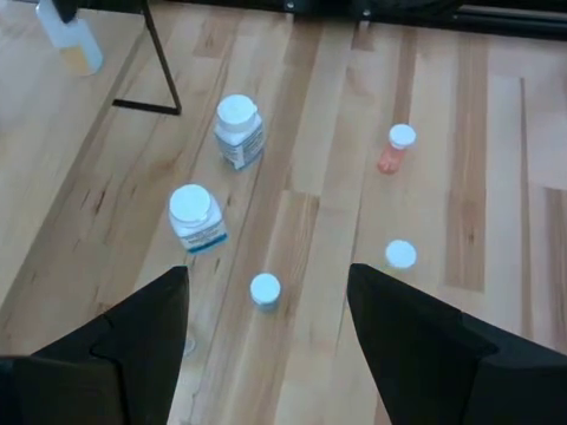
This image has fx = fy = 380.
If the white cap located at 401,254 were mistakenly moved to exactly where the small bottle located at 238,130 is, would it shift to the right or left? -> left
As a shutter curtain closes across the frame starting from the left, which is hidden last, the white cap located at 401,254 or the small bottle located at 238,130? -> the white cap
